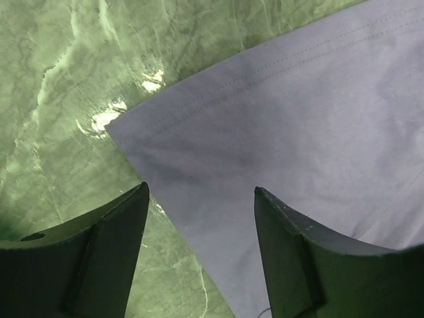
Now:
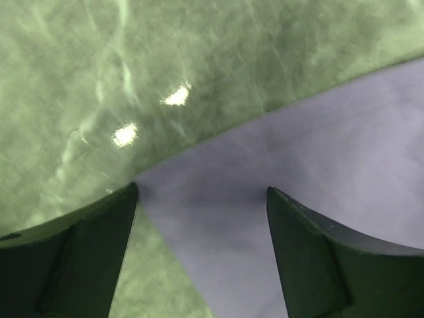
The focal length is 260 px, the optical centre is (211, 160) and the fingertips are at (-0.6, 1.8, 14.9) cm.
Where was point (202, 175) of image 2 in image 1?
[184, 116]
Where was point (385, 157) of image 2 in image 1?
[358, 94]
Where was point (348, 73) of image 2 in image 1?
[324, 9]
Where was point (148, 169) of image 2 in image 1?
[129, 110]
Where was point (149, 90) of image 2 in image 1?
[127, 23]
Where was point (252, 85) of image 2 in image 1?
[232, 19]
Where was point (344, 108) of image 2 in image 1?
[320, 44]
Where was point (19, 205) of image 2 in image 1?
out of view
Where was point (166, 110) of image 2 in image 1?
[146, 45]
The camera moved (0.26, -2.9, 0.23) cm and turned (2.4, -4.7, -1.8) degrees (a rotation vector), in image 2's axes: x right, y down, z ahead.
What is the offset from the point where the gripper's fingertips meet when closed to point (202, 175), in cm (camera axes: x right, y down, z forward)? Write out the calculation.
Match in image 1: (184, 116)
Lens distortion: small
Corrected for the turn = (184, 116) rotated by (-2.4, 4.7, 1.8) degrees = (207, 127)
Disparity in y = 127 - 175 = -48 px
Pixels from centre = 127 - 160 = -33 px
Depth = (focal length * move down - pixels from centre * move ahead) / disparity = (260 * (-2.9) - (-33) * 0.23) / (-48) = (-754 - (-7.59)) / (-48) = -746.41 / (-48) = 15.6 cm
Right of the camera = (x - centre x) * depth / focal length = (202 - 211) * 15.6 / 260 = -0.5 cm
Down from the camera = (y - centre y) * depth / focal length = (175 - 160) * 15.6 / 260 = 0.9 cm
Offset = (right, down, depth) - fingertips = (-0.5, 0.9, 15.6) - (-0.6, 1.8, 14.9) = (0.1, -0.9, 0.7) cm
Between the fingers? maybe
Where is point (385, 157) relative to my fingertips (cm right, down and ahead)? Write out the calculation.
Match in image 1: (358, 94)
Lens distortion: small
Corrected for the turn = (358, 94) rotated by (-2.4, 4.7, 1.8) degrees = (388, 108)
Disparity in y = 108 - 157 = -49 px
Pixels from centre = 108 - 160 = -52 px
Depth = (focal length * move down - pixels from centre * move ahead) / disparity = (260 * (-2.9) - (-52) * 0.23) / (-49) = (-754 - (-11.96)) / (-49) = -742.04 / (-49) = 15.1 cm
Right of the camera ~ 10.3 cm
Down from the camera ~ -0.2 cm
Offset = (right, down, depth) - fingertips = (10.3, -0.2, 15.1) - (-0.6, 1.8, 14.9) = (10.9, -2.0, 0.2) cm
Between the fingers? no
